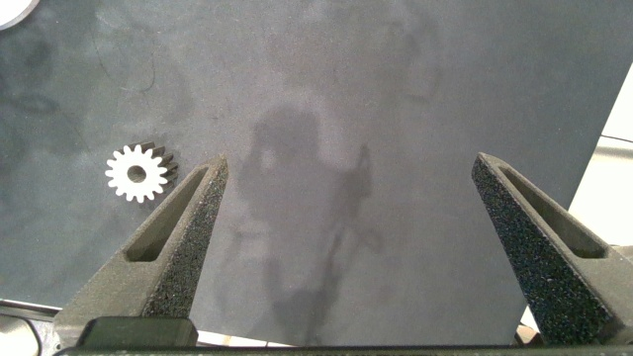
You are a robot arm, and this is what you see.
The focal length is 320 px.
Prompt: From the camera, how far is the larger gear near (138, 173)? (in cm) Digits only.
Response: 28.4

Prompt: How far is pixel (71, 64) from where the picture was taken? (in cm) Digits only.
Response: 27.9

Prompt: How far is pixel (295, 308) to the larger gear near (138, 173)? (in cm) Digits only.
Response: 20.9

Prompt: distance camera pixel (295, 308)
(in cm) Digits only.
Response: 35.0

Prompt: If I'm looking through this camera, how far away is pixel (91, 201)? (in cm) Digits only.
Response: 30.4

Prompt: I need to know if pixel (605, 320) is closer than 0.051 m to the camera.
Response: No

